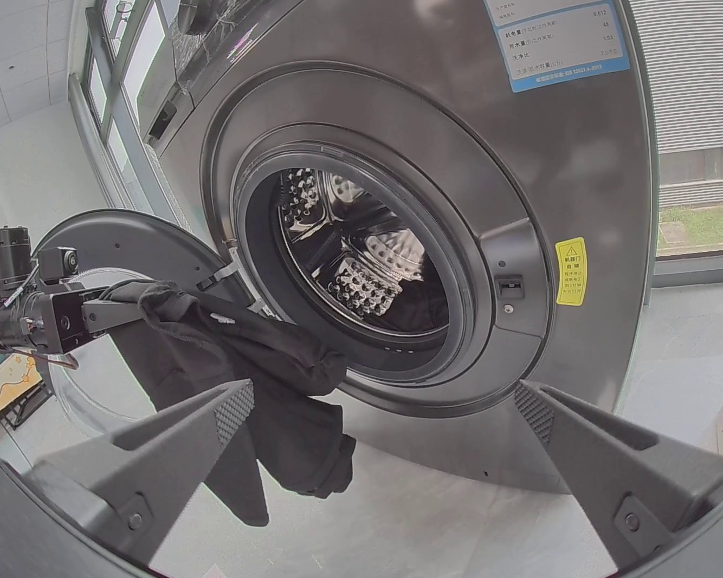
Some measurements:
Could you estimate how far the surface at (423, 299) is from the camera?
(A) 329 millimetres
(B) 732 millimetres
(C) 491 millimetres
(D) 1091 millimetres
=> C
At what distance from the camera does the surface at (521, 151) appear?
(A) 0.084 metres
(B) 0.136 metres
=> B
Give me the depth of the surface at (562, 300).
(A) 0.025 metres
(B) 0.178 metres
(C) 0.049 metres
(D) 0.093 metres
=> B
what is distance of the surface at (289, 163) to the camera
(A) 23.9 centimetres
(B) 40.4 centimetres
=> A
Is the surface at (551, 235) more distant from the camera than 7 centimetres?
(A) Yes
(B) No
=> A
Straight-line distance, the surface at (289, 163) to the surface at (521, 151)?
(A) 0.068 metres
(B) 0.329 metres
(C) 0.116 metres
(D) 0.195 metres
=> D
